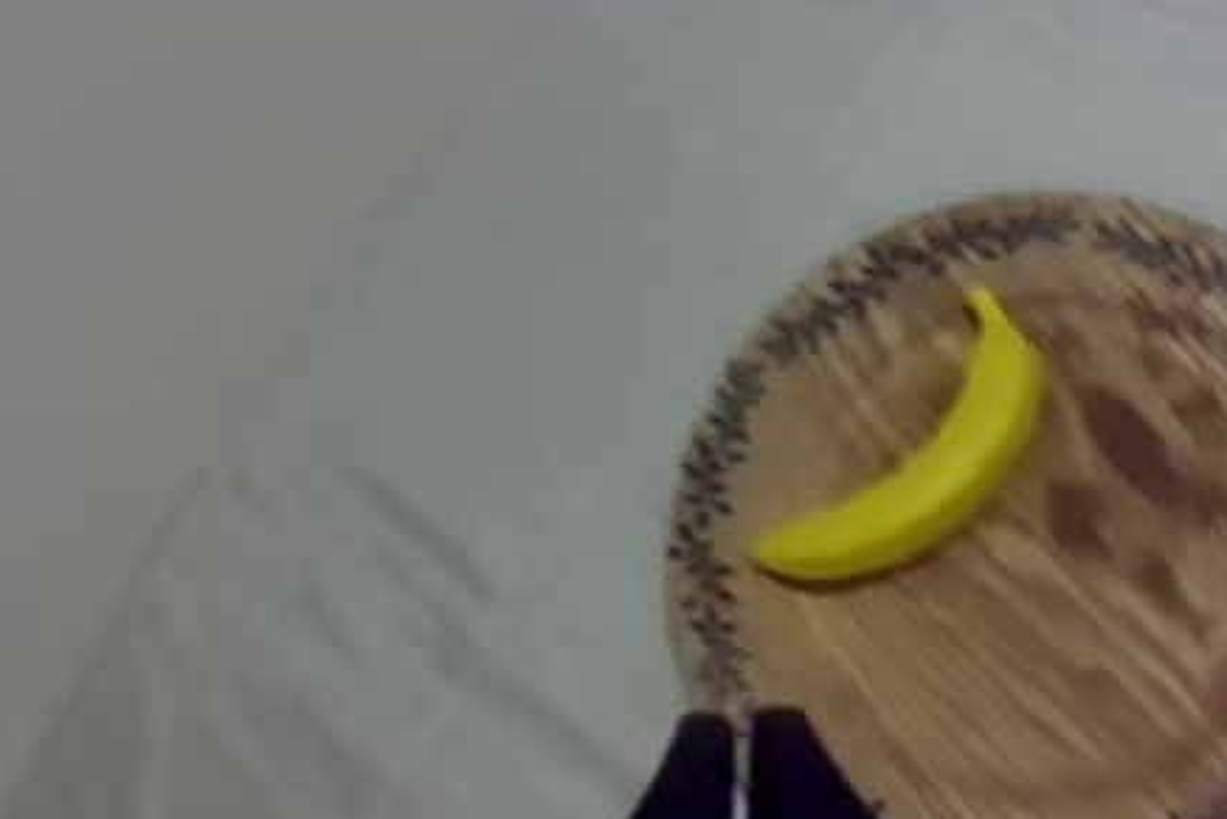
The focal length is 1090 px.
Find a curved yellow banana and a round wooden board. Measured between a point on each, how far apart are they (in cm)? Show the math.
Curved yellow banana: pixel (910, 477), depth: about 46.5 cm
Round wooden board: pixel (1124, 631), depth: about 43.2 cm
Gap in the image plane: about 10.9 cm
Depth gap = 46.5 - 43.2 = 3.3 cm
Total distance = sqrt(gap in the image plane^2 + depth gap^2) = sqrt(10.9^2 + 3.3^2) = 11.4 cm
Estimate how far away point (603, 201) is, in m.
0.590
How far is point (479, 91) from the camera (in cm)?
54.3
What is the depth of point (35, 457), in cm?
43.6
